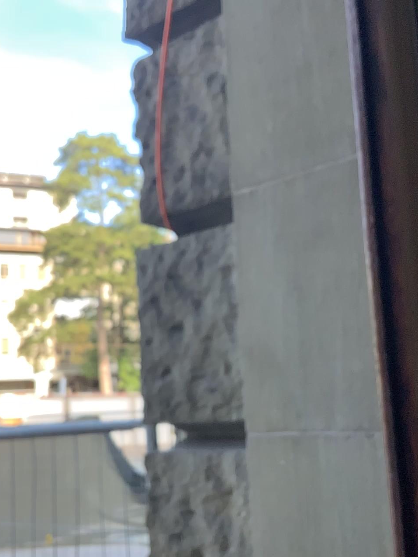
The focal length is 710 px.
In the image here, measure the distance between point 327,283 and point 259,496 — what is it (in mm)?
457

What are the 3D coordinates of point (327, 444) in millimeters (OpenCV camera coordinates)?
(219, 306, 1306)

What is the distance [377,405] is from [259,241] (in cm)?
42

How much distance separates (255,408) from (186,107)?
770 millimetres

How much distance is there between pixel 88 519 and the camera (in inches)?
87.3

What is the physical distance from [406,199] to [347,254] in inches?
10.2

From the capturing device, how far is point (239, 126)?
155 centimetres

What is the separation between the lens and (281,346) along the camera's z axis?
139cm

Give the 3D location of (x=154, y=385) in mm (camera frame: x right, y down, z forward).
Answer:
(-133, 261, 1721)

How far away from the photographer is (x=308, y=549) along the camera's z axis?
1.31 meters

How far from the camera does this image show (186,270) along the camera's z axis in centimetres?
169

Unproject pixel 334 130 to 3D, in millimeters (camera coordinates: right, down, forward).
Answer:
(241, -285, 1389)

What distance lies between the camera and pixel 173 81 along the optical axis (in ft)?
5.90

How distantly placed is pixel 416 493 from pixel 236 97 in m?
0.93

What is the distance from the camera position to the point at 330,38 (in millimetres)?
1423

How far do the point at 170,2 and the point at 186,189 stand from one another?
0.50m

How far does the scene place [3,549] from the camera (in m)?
2.39

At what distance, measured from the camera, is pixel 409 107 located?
113 centimetres
